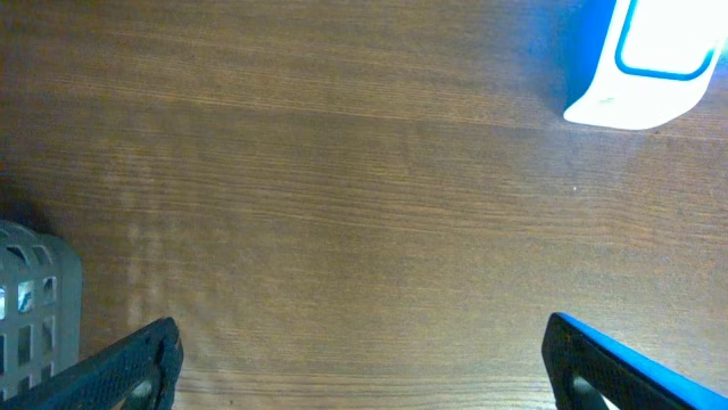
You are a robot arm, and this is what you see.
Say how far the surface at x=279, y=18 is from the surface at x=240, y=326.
11.6 inches
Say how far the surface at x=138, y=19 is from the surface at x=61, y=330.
11.5 inches
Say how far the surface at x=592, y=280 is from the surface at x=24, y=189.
21.4 inches
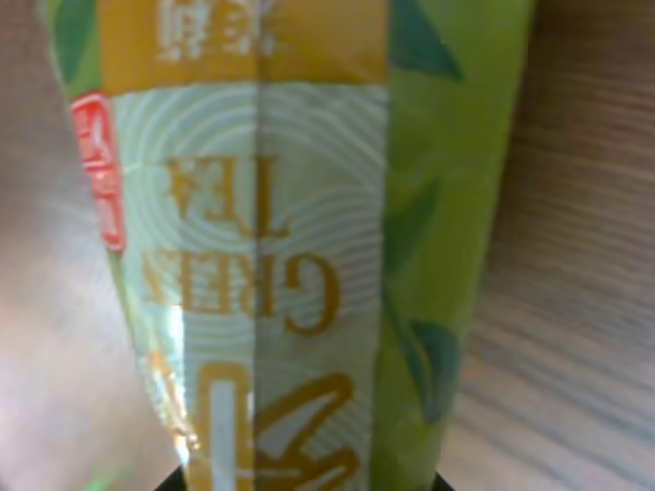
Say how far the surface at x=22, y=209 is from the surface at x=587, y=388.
7.2 inches
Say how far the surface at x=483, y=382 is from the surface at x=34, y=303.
7.1 inches
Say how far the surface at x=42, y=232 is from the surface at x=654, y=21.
7.1 inches
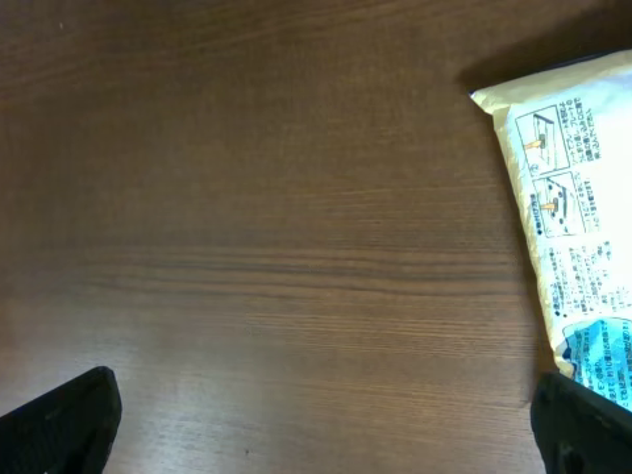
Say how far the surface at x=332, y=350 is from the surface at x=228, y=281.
3.7 inches
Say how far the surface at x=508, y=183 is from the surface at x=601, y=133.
2.2 inches
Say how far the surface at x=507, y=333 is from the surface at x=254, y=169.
7.9 inches
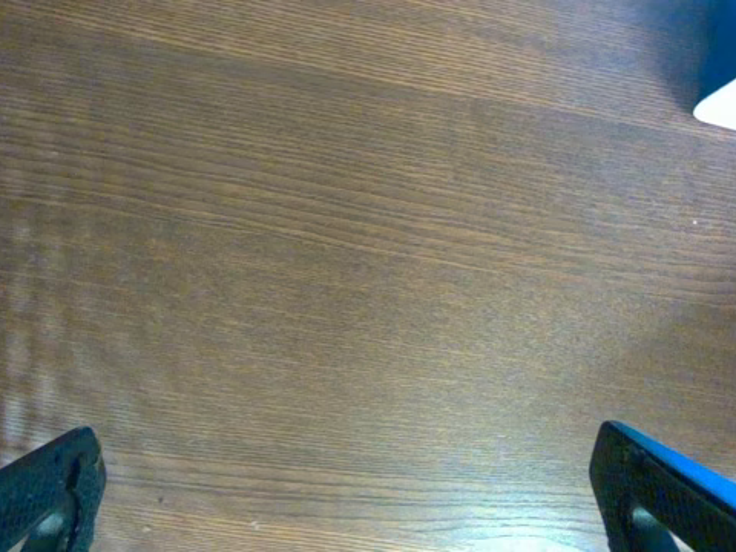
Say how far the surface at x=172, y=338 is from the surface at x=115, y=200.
3.5 inches
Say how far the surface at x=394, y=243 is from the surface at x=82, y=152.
7.7 inches
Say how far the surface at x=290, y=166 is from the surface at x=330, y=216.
1.5 inches
